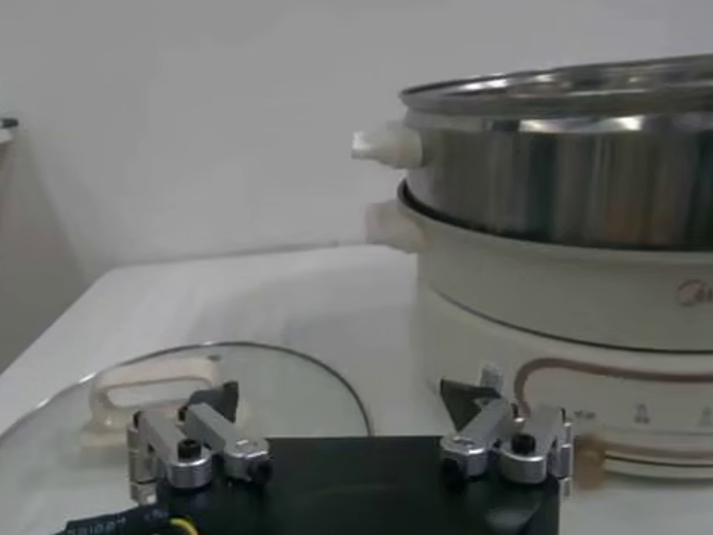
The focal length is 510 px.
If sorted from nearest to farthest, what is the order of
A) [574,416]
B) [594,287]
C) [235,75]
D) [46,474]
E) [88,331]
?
[594,287] → [574,416] → [46,474] → [88,331] → [235,75]

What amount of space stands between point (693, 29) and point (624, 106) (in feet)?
1.85

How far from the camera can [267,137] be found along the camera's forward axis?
0.67 m

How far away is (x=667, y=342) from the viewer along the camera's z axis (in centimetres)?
27.0

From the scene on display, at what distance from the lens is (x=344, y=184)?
0.70 metres

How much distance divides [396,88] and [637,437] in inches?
19.83

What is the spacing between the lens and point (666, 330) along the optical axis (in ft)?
0.88

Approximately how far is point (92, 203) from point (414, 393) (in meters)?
0.53

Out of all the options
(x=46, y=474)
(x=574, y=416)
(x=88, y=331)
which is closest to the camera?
(x=574, y=416)

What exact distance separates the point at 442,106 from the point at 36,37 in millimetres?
579

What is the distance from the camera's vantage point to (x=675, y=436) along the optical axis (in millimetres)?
282

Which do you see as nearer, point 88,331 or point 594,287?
point 594,287

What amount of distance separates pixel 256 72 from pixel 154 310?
0.33m

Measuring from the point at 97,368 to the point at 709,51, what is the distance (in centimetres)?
80.4

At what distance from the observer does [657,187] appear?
23.7 cm

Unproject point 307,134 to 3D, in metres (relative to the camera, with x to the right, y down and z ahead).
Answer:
(-0.067, -0.177, 0.669)

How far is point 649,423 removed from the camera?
283 millimetres

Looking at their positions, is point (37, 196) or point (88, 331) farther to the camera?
point (37, 196)

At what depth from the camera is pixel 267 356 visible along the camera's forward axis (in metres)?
0.45

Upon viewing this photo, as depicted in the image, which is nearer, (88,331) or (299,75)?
(88,331)

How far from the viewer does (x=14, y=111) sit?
0.63 metres

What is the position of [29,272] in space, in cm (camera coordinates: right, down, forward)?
(-48.4, 0.7, 70.3)

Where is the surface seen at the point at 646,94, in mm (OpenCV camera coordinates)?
(123, -74, 225)
